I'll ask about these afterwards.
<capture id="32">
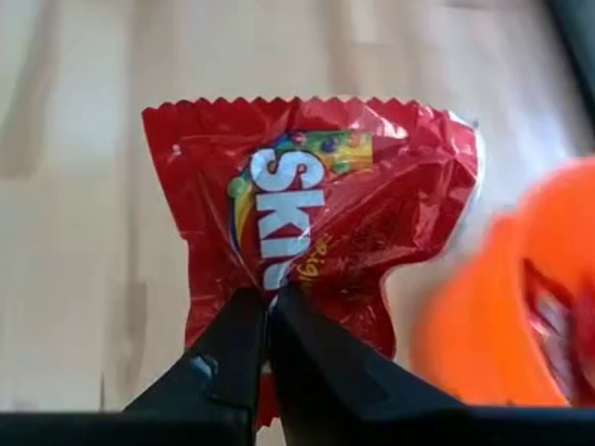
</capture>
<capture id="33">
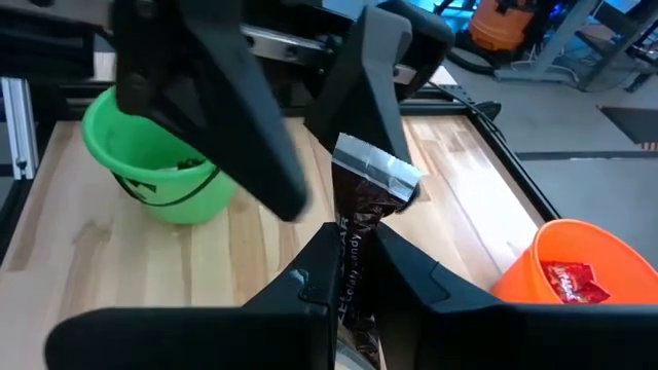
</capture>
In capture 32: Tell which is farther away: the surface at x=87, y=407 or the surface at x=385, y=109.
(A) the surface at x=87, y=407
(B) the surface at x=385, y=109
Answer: A
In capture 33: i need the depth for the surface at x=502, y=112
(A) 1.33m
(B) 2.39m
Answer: B
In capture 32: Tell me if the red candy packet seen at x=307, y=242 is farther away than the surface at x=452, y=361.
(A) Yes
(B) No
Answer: B
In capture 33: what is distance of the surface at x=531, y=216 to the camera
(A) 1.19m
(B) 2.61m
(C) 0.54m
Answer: C
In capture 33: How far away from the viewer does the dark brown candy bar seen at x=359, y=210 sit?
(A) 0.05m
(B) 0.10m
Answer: B
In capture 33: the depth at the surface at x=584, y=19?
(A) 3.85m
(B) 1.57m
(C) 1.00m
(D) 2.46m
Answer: D
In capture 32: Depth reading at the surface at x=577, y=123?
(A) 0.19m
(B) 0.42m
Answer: B
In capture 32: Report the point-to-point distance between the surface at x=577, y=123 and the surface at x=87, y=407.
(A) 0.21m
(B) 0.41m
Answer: B
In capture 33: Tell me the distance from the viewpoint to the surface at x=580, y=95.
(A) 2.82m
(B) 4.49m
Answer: A
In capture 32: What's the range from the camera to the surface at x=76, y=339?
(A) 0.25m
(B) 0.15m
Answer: A
